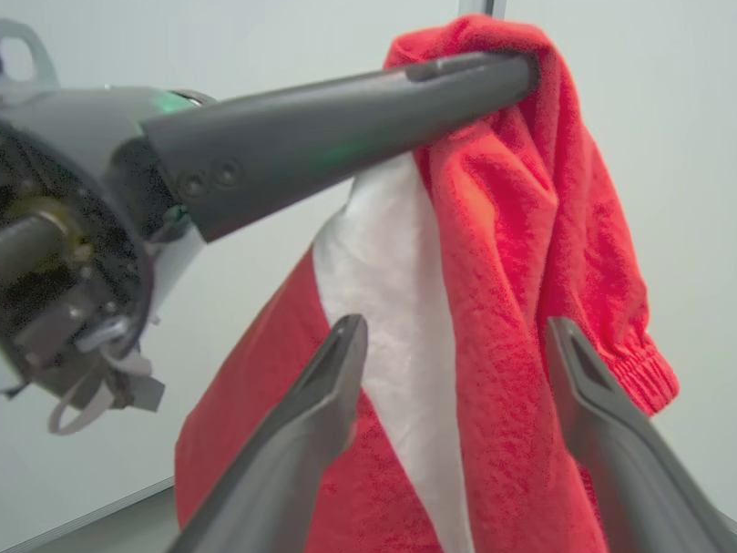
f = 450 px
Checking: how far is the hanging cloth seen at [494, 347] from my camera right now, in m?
~0.109 m

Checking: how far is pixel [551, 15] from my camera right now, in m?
~0.598 m

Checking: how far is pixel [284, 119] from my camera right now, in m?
~0.086 m

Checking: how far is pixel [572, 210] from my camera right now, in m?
~0.115 m

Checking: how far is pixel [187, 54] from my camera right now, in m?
~0.484 m

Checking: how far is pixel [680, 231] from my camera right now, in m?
~0.524 m

